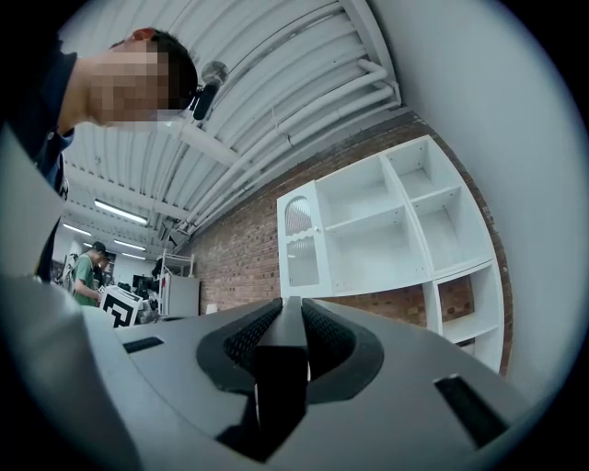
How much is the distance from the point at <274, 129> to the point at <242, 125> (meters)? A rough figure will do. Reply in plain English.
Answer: Straight-line distance, the point at <274, 129> to the point at <242, 125>: 0.54 m.
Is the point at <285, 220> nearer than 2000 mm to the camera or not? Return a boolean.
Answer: true
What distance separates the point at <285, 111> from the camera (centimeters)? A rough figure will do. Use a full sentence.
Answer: From the lens, the point at <285, 111> is about 118 cm away.
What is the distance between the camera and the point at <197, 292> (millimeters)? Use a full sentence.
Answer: Relative to the camera, the point at <197, 292> sits at a depth of 2017 mm.
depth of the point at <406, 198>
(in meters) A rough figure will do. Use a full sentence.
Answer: In this image, the depth of the point at <406, 198> is roughly 0.51 m.
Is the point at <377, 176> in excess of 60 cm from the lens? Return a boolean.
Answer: true
